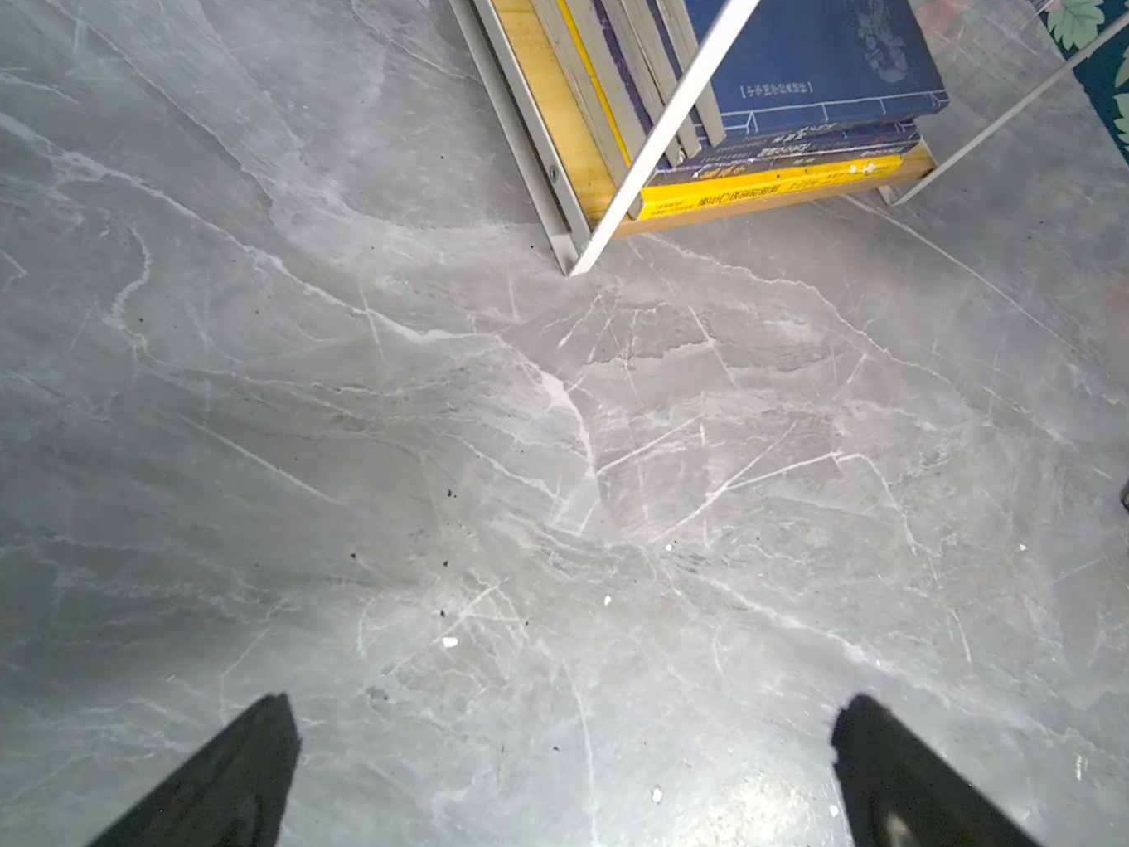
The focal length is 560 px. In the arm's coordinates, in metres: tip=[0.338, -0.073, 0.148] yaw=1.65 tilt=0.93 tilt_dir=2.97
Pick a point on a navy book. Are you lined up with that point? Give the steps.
Navy book: pixel (826, 61)
Spot straight below the gripper: (447, 705)
Gap right in the picture ≈ 0.145 m
Gap up in the picture ≈ 0.265 m
Picture right, in the arm's axes = (cos(yaw), sin(yaw)) = (cos(1.65), sin(1.65)) = (-0.079, 0.997)
Picture up, in the arm's axes = (-sin(yaw), cos(yaw)) = (-0.997, -0.079)
Move = gap right × picture right + gap up × picture up = 0.145 × (-0.079, 0.997) + 0.265 × (-0.997, -0.079) = (-0.276, 0.124) m
Goal = tip + move = (0.338, -0.073) + (-0.276, 0.124) = (0.062, 0.051) m
Length of the move = √((-0.276)² + 0.124²) = 0.303 m
Lined up (within 0.02 m)? 0.303 ≥ 0.02, so no
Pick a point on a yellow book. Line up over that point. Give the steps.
Yellow book: pixel (665, 200)
Spot straight below the gripper: (447, 705)
Gap right in the picture ≈ 0.076 m
Gap up in the picture ≈ 0.204 m
Picture right, in the arm's axes = (cos(yaw), sin(yaw)) = (cos(1.65), sin(1.65)) = (-0.079, 0.997)
Picture up, in the arm's axes = (-sin(yaw), cos(yaw)) = (-0.997, -0.079)
Move = gap right × picture right + gap up × picture up = 0.076 × (-0.079, 0.997) + 0.204 × (-0.997, -0.079) = (-0.209, 0.060) m
Goal = tip + move = (0.338, -0.073) + (-0.209, 0.060) = (0.129, -0.013) m
Length of the move = √((-0.209)² + 0.060²) = 0.217 m
Already lined up (within 0.02 m)? 0.217 ≥ 0.02, so no
